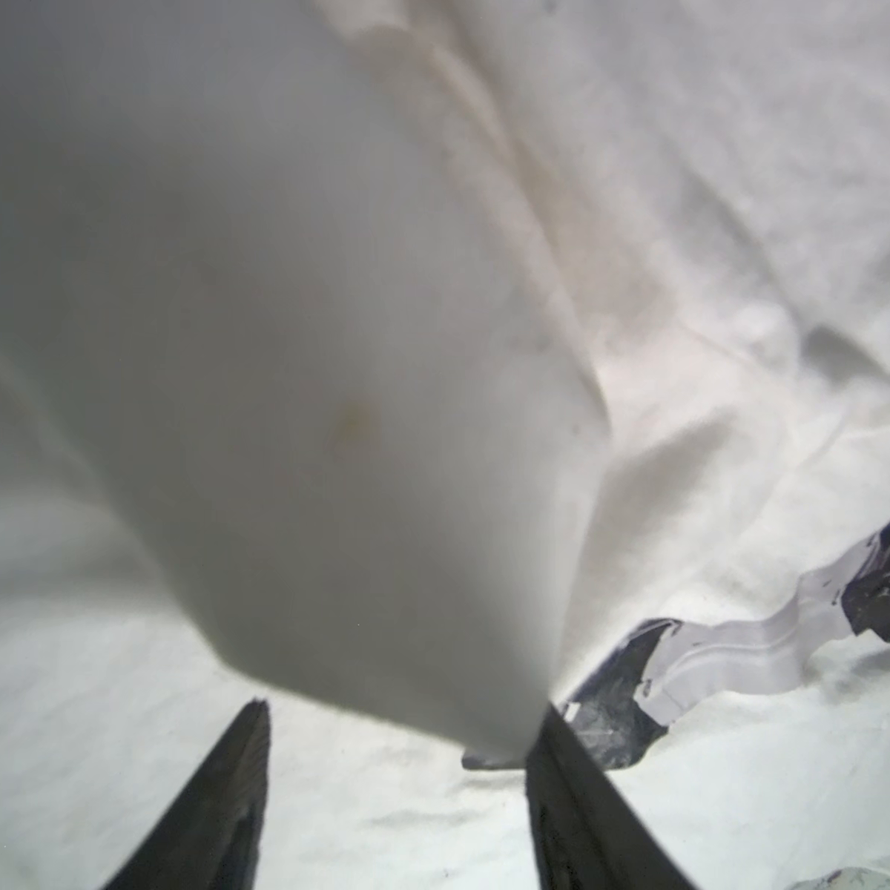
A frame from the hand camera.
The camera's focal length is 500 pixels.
Q1. How far do I need to slide sideways to line up with the cloth at (762, 220)?
A: left: 0.079 metres
B: right: 0.079 metres
A1. B

Q2. Which way, up or down in its own camera frame, should the end effector shift to point directly at the cloth at (762, 220)?
A: up
B: down
A2. A

Q3. tcp to the cloth at (762, 220) along the approach axis, how far
A: 0.094 metres
B: 0.053 metres
A3. B

